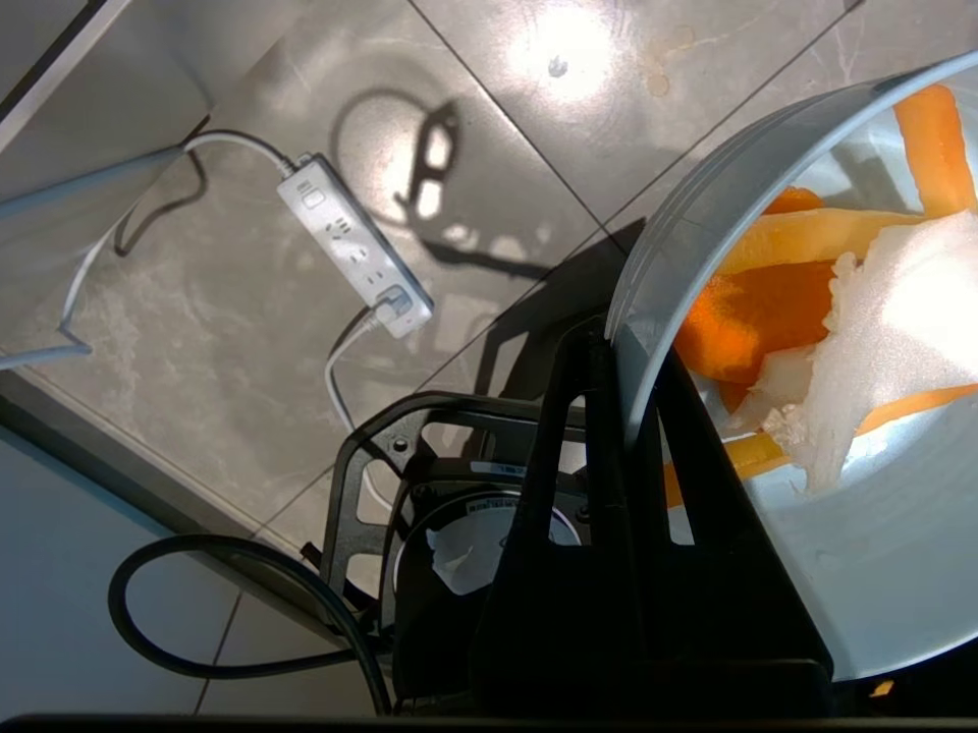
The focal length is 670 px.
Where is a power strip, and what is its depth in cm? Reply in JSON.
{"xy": [323, 205], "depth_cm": 70.8}
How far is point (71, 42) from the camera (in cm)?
27.7
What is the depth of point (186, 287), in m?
0.75
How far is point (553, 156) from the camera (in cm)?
75.0
